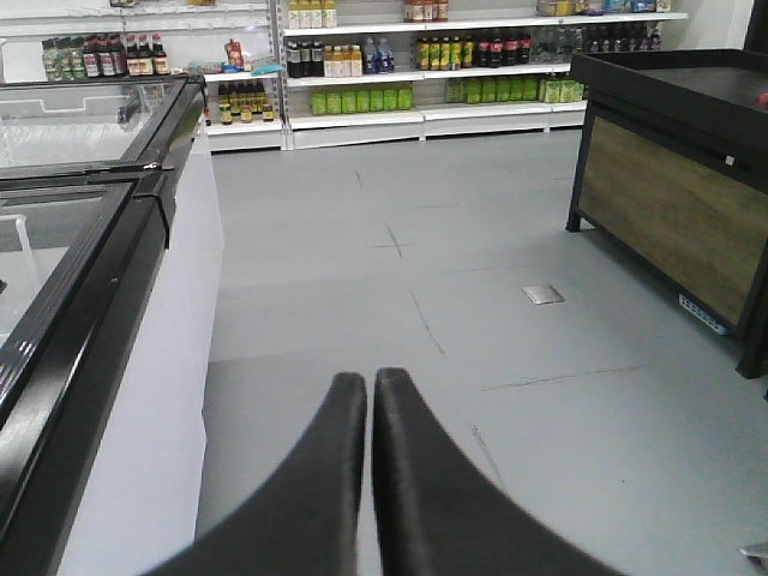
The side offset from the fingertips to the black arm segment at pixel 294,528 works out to 1.0 cm to the left.
